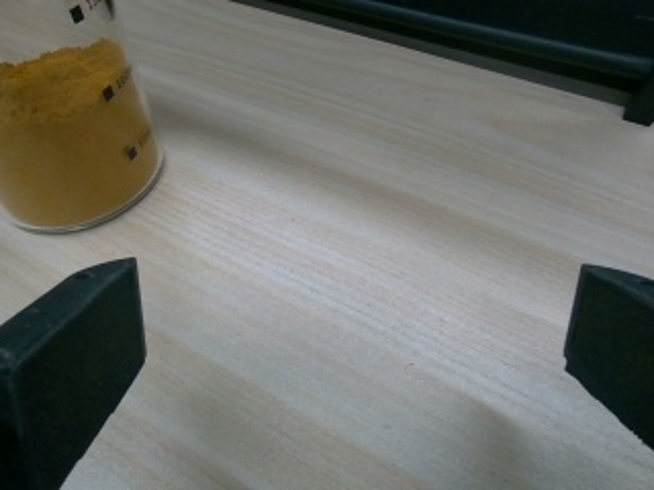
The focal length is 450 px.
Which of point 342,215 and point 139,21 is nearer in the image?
point 342,215

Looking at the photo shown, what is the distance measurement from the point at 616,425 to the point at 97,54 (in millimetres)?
216

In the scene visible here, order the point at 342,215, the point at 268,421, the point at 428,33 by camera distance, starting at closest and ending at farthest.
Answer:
the point at 268,421 → the point at 342,215 → the point at 428,33

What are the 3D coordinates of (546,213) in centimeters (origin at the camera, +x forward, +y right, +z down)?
(20.2, 9.8, -1.4)

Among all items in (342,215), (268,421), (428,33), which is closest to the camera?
(268,421)

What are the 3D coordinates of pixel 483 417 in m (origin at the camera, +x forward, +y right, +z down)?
(0.146, 0.051, 0.056)

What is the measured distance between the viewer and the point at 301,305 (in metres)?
0.172

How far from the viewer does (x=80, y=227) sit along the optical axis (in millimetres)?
192

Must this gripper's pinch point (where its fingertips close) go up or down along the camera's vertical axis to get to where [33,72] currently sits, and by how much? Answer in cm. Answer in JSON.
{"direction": "up", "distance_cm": 6.4}

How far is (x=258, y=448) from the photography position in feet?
0.457

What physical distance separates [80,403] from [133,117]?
0.145 metres

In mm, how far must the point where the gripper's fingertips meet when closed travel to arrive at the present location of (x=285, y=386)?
61

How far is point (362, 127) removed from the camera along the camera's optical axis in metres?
0.240

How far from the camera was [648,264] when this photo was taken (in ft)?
0.604

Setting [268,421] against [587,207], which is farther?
[587,207]

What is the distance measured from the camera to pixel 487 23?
0.265m

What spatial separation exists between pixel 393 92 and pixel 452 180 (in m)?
0.077

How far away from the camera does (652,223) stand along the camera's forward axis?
7.78 inches

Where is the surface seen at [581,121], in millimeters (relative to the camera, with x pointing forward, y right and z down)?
(243, 137, -67)

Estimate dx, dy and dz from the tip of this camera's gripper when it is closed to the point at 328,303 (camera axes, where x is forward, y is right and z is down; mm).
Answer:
(60, -5, 16)

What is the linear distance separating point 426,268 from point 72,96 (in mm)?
148

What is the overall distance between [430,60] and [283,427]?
9.36 inches

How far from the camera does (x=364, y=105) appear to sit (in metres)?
0.253

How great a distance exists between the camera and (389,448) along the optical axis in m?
0.140

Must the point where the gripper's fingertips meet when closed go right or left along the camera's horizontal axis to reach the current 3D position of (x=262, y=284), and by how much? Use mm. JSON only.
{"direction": "left", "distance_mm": 31}

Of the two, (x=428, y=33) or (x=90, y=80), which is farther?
(x=428, y=33)

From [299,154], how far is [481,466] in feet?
0.517
